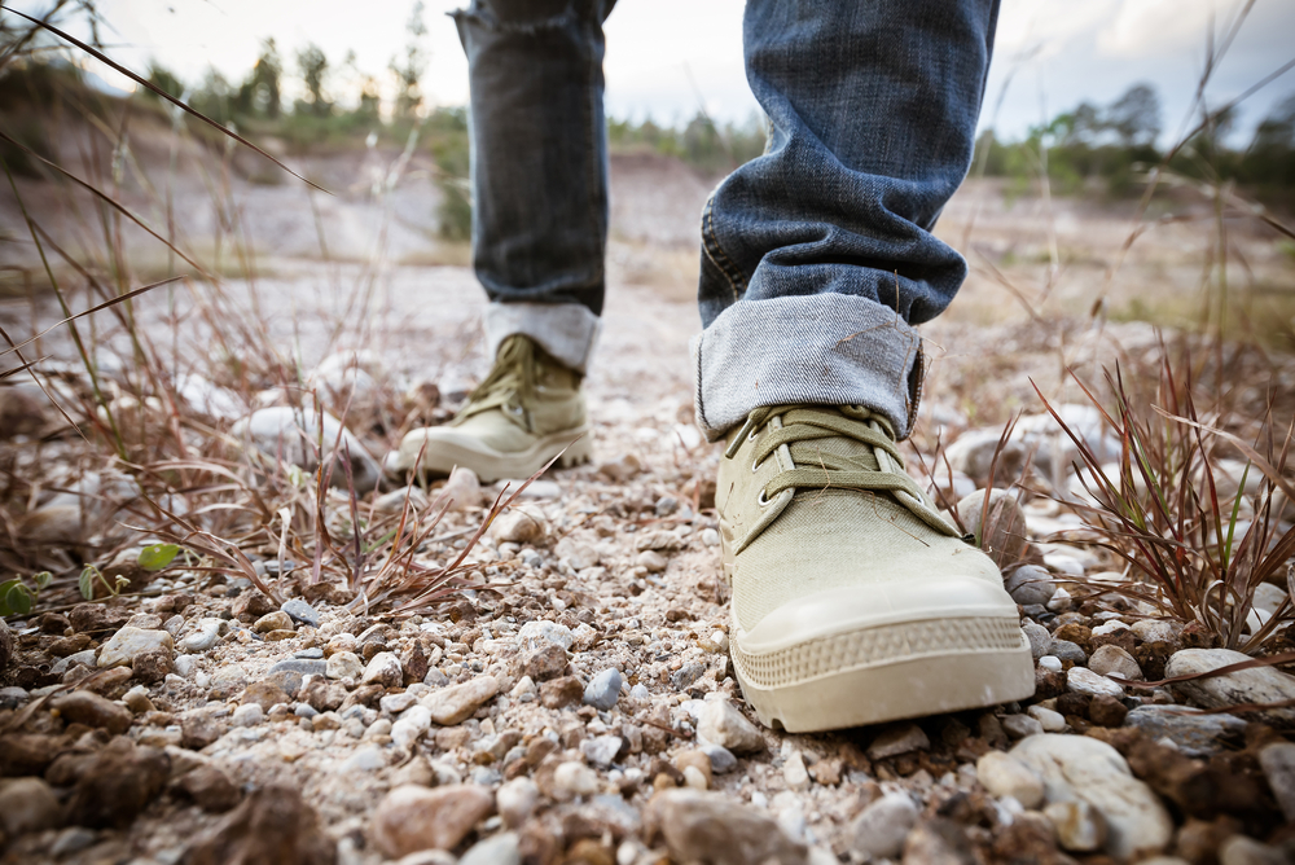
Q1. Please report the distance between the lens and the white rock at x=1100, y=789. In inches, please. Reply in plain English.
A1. The white rock at x=1100, y=789 sits 9.5 in from the camera.

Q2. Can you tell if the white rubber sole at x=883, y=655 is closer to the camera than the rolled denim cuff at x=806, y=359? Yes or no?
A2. Yes.

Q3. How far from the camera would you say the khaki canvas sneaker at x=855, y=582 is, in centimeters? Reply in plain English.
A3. The range from the camera to the khaki canvas sneaker at x=855, y=582 is 28.9 cm.

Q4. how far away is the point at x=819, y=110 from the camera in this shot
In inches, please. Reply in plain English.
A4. In this image, the depth of the point at x=819, y=110 is roughly 14.7 in.

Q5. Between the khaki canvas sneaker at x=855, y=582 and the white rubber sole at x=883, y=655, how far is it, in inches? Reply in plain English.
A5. A string stretched from the white rubber sole at x=883, y=655 to the khaki canvas sneaker at x=855, y=582 would measure 1.3 in.

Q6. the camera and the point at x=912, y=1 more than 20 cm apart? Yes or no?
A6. Yes.

